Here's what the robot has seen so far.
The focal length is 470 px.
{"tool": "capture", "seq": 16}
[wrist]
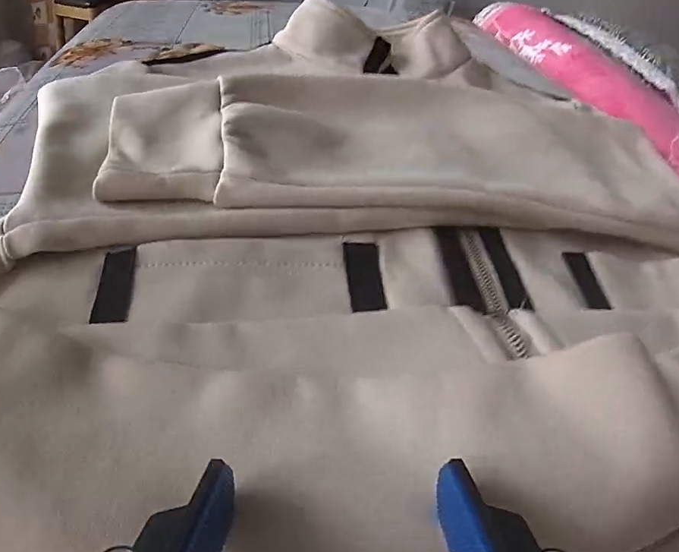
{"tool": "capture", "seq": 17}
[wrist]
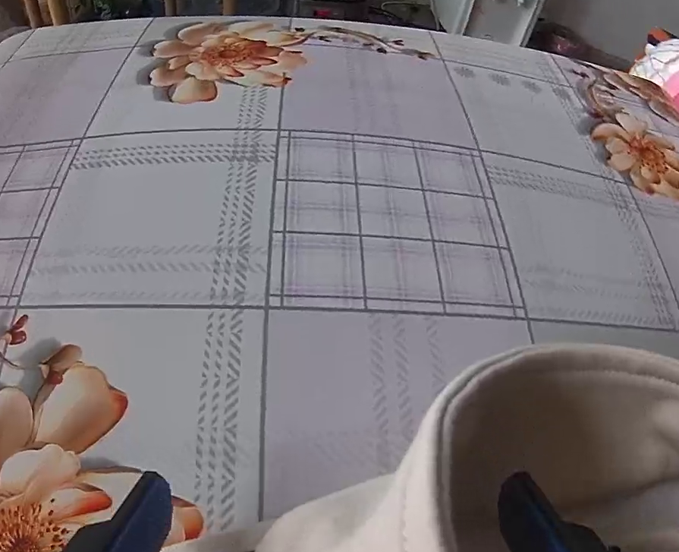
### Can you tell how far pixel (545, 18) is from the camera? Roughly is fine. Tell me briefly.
The depth of pixel (545, 18) is 1.40 m.

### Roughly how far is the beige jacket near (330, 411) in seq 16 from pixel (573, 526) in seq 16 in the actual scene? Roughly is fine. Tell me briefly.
The beige jacket near (330, 411) in seq 16 and pixel (573, 526) in seq 16 are 0.08 m apart.

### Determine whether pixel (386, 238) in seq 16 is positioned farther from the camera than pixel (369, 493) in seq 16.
yes

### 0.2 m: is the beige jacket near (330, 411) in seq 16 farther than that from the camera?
no

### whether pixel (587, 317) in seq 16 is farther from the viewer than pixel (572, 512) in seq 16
yes

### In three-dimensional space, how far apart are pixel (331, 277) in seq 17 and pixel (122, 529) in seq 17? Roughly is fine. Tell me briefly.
The 3D distance between pixel (331, 277) in seq 17 and pixel (122, 529) in seq 17 comes to 0.11 m.

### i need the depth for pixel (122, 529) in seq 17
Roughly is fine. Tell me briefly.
Along the camera's viewing axis, pixel (122, 529) in seq 17 is 0.08 m out.

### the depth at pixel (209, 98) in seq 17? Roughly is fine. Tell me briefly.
Pixel (209, 98) in seq 17 lies at roughly 0.23 m from the camera.

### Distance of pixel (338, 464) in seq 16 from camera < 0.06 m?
no

